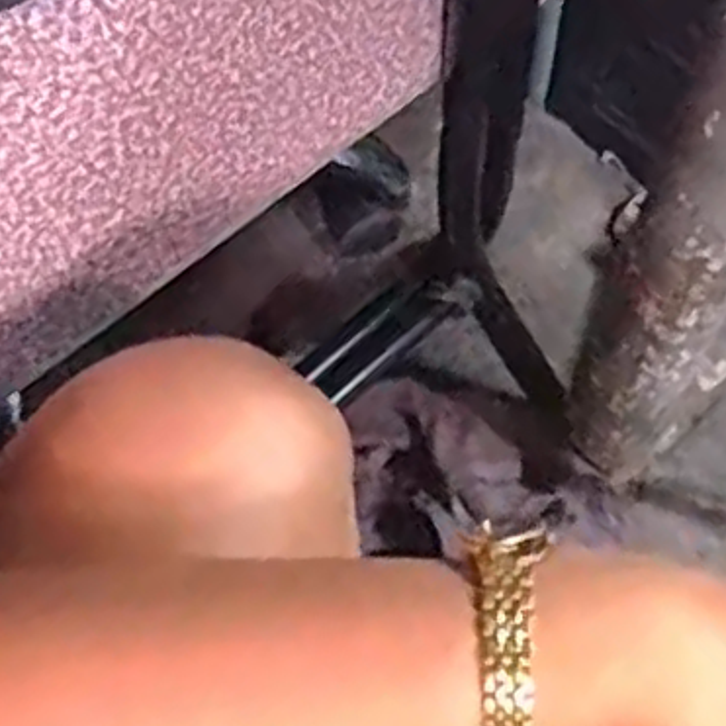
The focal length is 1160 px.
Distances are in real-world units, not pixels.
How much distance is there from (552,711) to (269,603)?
0.255 ft

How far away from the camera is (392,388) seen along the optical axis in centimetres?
76.7

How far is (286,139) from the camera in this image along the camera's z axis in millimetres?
501

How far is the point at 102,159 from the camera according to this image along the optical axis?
0.424 m

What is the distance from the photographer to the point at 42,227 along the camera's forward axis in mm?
426

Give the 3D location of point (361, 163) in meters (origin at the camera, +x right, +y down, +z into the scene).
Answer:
(-0.002, -0.149, 0.854)

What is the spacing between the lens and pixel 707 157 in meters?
0.467

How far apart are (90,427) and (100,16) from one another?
0.134 m

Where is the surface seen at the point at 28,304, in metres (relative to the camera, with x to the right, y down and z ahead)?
(-0.130, -0.023, 0.451)

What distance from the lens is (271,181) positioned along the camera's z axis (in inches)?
20.14

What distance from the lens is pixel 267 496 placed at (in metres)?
0.363

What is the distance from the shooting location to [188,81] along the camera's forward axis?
42.9 cm

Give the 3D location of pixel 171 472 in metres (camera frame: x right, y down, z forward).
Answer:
(-0.058, 0.032, 0.354)

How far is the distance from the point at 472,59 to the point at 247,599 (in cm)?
32.1

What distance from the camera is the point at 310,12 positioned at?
45.4cm
